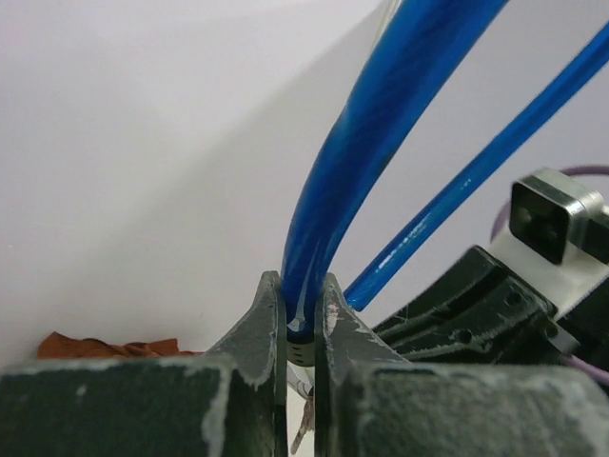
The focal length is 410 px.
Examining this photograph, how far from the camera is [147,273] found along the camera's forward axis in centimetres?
74.5

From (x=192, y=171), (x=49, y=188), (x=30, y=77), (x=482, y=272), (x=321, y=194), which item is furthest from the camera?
(x=192, y=171)

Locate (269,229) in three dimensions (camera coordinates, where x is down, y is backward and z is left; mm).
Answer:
(3, -918, 77)

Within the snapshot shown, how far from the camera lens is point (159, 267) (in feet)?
2.485

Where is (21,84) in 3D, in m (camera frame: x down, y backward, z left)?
(-0.184, -0.524, 0.361)

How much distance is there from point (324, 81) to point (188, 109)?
1.059 ft

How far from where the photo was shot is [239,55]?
2.347 feet

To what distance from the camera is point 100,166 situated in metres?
0.626

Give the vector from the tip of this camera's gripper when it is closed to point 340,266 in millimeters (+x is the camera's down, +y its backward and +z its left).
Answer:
(67, -788, -82)

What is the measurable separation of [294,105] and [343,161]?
2.600ft

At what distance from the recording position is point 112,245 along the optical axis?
2.237 feet

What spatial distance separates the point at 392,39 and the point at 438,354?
6.89 inches

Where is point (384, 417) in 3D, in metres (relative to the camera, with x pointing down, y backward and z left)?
(0.015, -0.032, -0.006)

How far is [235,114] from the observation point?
0.753 meters

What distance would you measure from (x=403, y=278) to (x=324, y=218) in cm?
77.2

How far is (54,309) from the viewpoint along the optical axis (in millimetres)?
652

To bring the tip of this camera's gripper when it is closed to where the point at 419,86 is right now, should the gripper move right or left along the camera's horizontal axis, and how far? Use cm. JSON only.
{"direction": "right", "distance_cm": 2.0}

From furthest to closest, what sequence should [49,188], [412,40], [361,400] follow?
[49,188] > [412,40] > [361,400]

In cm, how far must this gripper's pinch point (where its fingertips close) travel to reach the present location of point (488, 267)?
13.3

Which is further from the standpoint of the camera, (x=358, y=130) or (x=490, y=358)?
(x=490, y=358)

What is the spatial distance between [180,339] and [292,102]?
1.764 feet

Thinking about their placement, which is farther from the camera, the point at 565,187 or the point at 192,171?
the point at 192,171

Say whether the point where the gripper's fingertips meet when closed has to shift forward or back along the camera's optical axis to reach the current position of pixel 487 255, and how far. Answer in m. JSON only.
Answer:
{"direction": "forward", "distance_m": 0.088}

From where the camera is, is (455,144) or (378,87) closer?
(378,87)

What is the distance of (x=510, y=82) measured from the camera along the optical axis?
762 millimetres

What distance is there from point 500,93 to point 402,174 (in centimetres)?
23.7

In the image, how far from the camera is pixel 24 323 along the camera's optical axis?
0.626 metres
